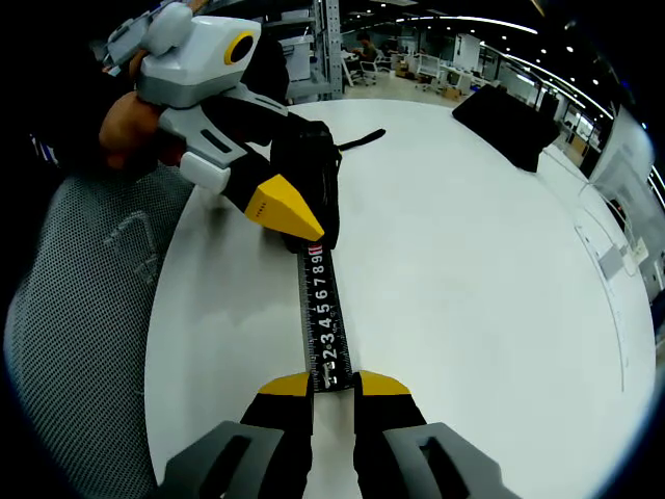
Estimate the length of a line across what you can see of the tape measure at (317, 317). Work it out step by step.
True span ≈ 2.2 cm
Opposite edges: (302, 320), (340, 314)
Apparent span = √((340 − 302)² + (320 − 314)²) = 38 px
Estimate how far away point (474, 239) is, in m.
0.170
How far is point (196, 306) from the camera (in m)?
0.151
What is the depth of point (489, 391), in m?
0.105
